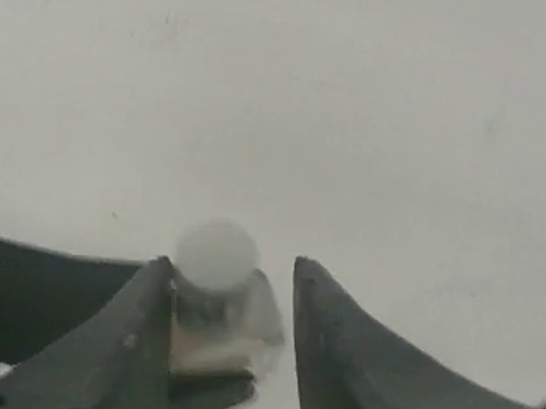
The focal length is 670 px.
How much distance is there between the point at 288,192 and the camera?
0.587 m

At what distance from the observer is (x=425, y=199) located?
56.3 centimetres

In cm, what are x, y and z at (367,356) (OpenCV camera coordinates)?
(1.3, 2.1, 9.2)

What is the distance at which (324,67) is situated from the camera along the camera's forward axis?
0.616m

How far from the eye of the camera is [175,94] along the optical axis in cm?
63.6

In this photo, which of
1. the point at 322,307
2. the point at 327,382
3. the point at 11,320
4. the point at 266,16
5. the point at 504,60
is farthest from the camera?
the point at 266,16

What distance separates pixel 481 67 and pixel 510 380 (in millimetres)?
263

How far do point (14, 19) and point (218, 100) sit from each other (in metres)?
0.263

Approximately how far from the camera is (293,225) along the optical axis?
22.74 inches

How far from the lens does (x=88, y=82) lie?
66.0cm

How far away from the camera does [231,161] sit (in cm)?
60.5

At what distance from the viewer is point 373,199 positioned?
0.571 meters

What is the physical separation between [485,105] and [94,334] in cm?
53.3

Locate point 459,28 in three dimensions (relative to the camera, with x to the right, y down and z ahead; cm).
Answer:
(16.6, -15.8, 60.3)

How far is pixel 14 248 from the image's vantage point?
0.146 metres

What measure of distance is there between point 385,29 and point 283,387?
33.1 centimetres

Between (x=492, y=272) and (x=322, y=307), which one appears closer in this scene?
(x=322, y=307)

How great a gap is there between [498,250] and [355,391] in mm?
492

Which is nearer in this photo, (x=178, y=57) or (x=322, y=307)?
(x=322, y=307)

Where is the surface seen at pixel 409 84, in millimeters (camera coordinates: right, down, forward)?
(120, -106, 596)

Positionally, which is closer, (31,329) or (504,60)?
(31,329)

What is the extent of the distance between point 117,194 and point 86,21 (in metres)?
0.199

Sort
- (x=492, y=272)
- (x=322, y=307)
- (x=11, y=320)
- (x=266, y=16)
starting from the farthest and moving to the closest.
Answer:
1. (x=266, y=16)
2. (x=492, y=272)
3. (x=11, y=320)
4. (x=322, y=307)
